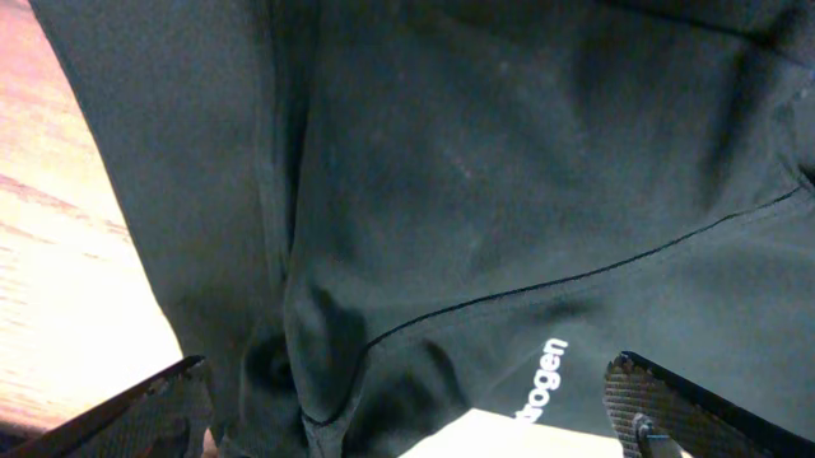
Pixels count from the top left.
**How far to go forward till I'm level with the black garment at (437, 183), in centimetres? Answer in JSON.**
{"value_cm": 7.2}

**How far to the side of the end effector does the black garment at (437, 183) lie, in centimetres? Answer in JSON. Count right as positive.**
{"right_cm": 1.0}

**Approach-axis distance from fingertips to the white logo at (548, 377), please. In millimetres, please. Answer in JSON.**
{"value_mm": 67}

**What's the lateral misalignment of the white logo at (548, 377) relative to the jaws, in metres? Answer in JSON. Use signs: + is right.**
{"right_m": 0.062}

